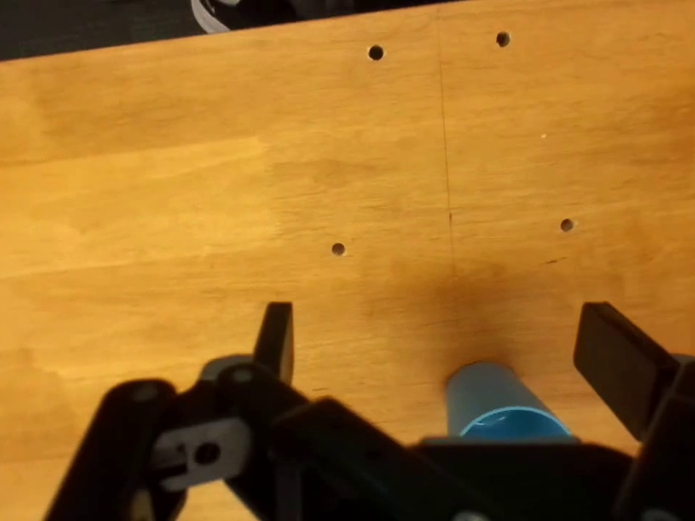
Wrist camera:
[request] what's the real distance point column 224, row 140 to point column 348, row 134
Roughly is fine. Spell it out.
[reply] Eight centimetres
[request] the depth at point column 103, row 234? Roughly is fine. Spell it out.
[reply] Thirty-eight centimetres
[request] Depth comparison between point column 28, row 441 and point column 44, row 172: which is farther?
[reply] Point column 28, row 441
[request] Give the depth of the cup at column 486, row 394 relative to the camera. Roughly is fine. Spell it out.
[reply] Thirty-four centimetres
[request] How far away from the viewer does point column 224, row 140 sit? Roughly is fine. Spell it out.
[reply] Thirty-six centimetres
